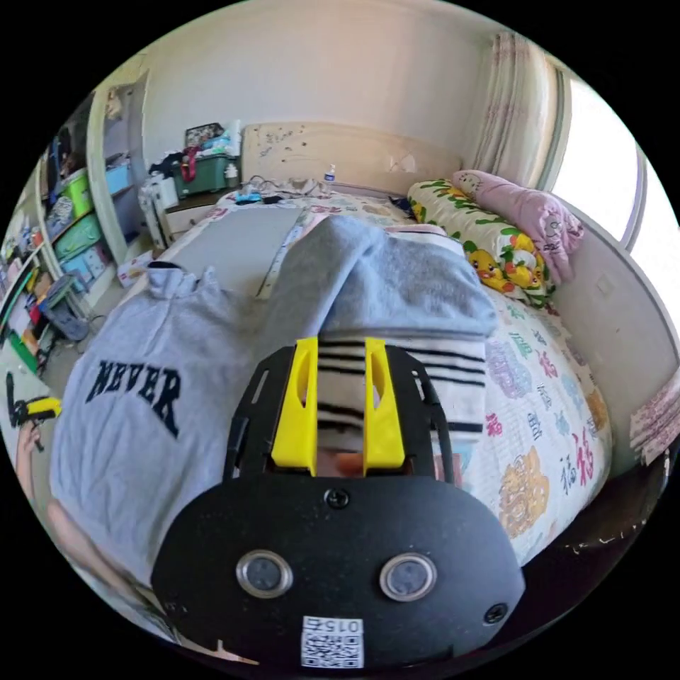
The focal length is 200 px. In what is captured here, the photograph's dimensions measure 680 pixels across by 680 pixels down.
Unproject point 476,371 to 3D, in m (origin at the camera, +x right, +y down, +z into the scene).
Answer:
(0.228, 0.046, 0.296)

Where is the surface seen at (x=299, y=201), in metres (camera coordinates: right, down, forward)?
(-0.378, -1.219, 1.428)

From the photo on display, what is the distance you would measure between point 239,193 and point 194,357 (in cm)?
190.8

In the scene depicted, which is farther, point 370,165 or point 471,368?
point 370,165

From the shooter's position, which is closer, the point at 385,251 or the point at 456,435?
the point at 456,435

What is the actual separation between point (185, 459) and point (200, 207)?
2.205 meters

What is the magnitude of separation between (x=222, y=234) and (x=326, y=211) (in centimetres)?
76.9

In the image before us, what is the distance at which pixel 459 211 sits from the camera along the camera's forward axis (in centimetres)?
97.4

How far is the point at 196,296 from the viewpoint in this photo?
552mm

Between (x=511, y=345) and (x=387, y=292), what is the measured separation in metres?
0.709

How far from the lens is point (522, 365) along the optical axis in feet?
1.959

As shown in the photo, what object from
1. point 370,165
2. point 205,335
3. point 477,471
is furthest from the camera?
point 370,165

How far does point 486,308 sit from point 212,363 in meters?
0.642

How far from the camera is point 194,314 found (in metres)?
0.521

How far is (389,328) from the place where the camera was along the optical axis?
0.305m

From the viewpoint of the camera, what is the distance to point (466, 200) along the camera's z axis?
1.040m

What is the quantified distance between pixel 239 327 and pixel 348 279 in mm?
375

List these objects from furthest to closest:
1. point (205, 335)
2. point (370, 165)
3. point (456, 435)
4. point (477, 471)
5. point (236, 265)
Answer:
point (370, 165) → point (236, 265) → point (205, 335) → point (477, 471) → point (456, 435)

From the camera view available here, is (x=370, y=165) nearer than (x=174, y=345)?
No

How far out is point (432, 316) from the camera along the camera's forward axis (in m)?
0.317

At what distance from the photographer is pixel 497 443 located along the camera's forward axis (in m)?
0.405

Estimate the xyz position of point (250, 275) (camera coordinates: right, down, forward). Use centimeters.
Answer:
(-35.8, -26.3, 69.4)

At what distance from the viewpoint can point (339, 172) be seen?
5.721 feet
